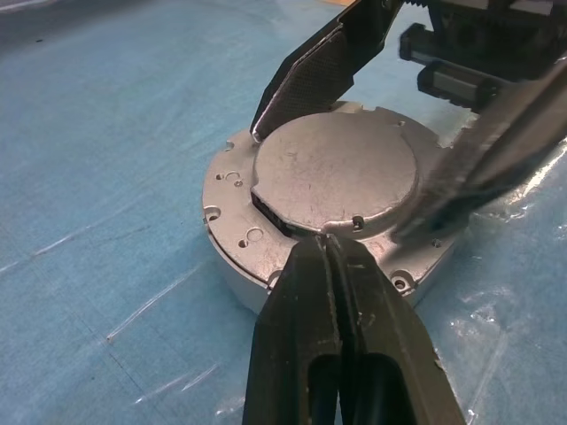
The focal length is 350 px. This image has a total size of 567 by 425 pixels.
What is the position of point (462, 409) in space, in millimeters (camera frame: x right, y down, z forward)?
(54, 59, 104)

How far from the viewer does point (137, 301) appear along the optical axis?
0.442ft

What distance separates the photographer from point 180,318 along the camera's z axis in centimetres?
12.9

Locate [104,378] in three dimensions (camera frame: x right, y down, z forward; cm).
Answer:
(-6.2, 5.6, 11.6)

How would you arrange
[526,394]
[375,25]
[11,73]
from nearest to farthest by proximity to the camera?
1. [526,394]
2. [375,25]
3. [11,73]

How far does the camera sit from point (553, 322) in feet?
0.393

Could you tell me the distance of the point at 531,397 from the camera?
0.344 feet

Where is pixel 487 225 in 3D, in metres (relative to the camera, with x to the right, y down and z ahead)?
(0.088, 0.004, 0.150)

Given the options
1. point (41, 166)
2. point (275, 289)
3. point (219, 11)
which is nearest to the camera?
point (275, 289)

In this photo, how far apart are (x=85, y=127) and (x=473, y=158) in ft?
0.751

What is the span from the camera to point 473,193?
0.080 meters

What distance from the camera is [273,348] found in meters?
0.061

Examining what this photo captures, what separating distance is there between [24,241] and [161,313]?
0.280 feet

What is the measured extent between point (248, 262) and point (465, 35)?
10.8 centimetres

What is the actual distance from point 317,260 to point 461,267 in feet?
0.275

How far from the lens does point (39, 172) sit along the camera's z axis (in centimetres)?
19.4

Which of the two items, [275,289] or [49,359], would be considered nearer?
[275,289]

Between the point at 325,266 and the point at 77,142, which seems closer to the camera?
the point at 325,266

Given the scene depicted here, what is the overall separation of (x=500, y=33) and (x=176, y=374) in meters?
0.155

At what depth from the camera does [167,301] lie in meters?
0.134

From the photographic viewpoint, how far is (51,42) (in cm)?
32.2

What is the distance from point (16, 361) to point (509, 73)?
0.652ft

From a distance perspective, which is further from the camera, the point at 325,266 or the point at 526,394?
the point at 526,394
